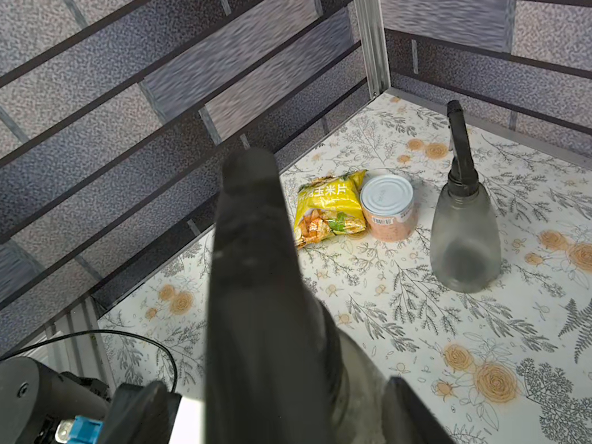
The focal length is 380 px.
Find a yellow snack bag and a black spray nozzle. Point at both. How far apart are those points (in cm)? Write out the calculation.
Yellow snack bag: at (329, 204), depth ≈ 60.0 cm
Black spray nozzle: at (461, 185), depth ≈ 40.7 cm
Difference in the image plane ≈ 11.6 cm
Depth difference = 60.0 - 40.7 = 19.3 cm
Straight-line distance = √(difference in the image plane² + depth difference²) = √(11.6² + 19.3²) = 22.5 cm
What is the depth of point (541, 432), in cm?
37.5
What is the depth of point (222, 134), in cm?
71.7
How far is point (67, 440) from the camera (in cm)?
15.0
